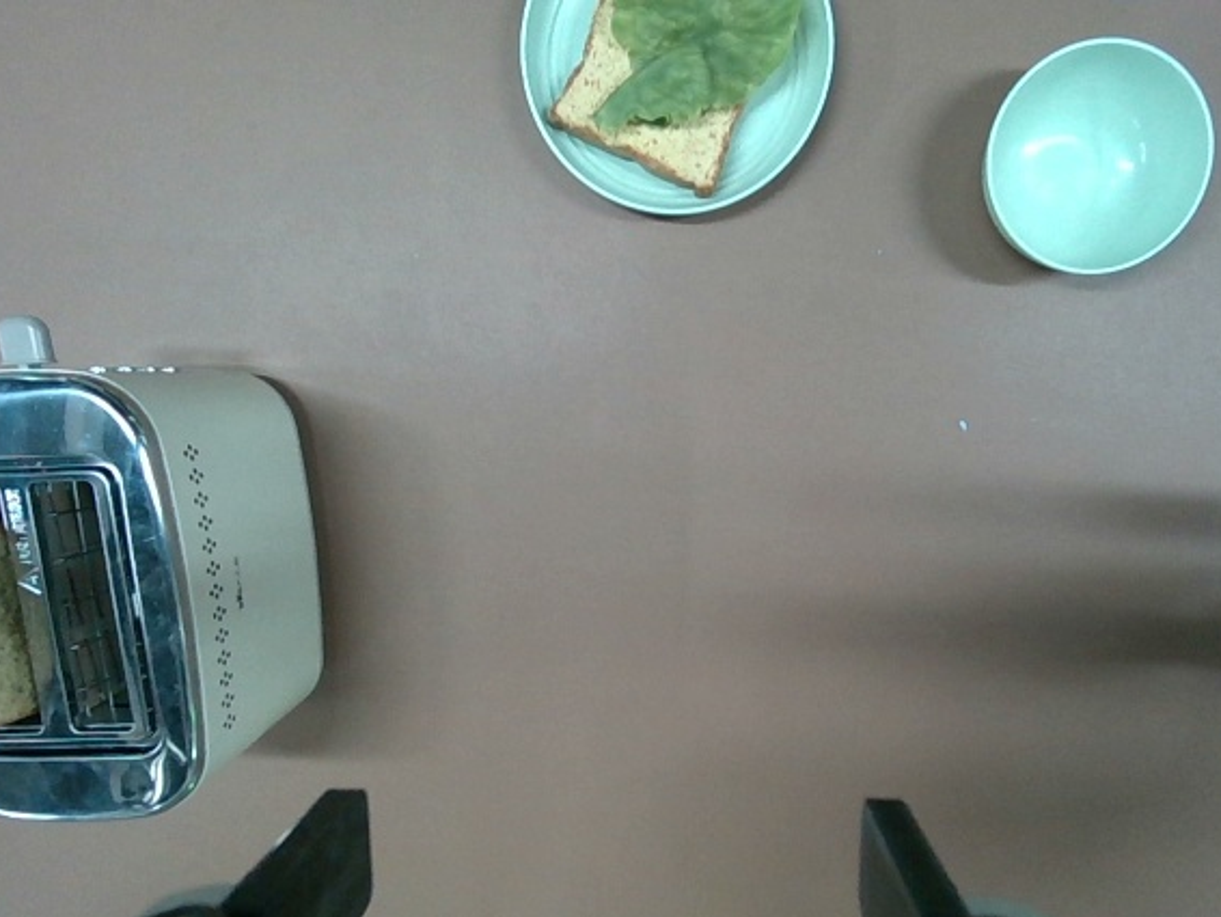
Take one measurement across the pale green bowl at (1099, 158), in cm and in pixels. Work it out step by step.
Real span ≈ 13.1 cm
Edges: (984, 157), (1213, 157)
Apparent span = 1213 - 984 = 229 px
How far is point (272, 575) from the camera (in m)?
0.541
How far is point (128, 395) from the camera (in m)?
0.434
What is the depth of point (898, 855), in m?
0.129
